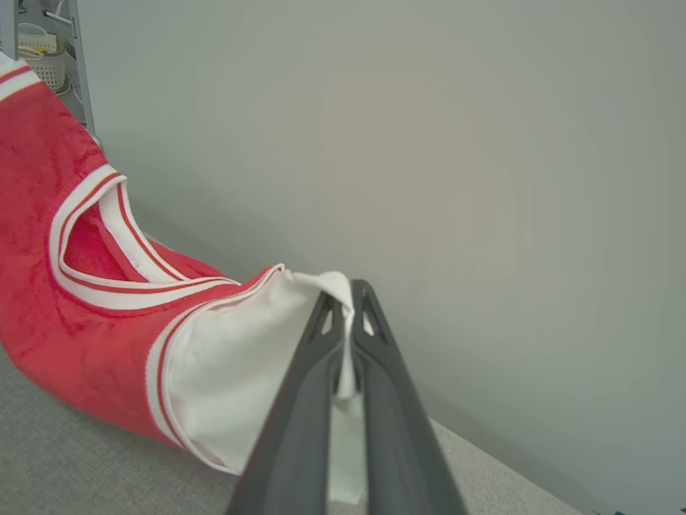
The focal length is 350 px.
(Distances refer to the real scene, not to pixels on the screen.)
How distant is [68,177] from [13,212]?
0.043m

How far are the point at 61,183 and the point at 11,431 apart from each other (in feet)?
0.549

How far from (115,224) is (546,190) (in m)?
0.384

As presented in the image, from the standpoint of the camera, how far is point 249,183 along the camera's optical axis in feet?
1.730

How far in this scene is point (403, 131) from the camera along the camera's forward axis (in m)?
0.381

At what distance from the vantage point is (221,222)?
1.984 ft

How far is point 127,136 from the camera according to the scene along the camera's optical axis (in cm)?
62.3

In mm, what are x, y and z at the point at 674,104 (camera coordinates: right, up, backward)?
(259, 119, -268)

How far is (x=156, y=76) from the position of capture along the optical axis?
51.6 centimetres

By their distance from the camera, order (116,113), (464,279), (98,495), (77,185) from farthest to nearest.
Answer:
(116,113) → (464,279) → (77,185) → (98,495)

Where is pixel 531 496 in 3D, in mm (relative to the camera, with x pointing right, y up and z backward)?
(160, -204, -296)

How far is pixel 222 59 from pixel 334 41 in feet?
0.545

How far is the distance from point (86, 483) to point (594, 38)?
1.559 ft

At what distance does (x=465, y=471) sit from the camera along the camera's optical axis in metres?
0.289

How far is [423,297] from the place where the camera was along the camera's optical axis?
0.470 m

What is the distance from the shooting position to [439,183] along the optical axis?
1.284 feet

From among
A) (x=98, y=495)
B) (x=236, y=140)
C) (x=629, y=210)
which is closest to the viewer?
(x=98, y=495)

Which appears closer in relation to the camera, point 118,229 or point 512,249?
point 118,229

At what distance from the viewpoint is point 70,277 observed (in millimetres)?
236

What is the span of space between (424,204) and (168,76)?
419 millimetres

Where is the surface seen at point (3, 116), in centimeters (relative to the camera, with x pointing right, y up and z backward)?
(-23.3, 9.7, -22.3)

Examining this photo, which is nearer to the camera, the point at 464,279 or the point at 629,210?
the point at 629,210

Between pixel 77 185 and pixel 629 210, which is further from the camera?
pixel 629 210
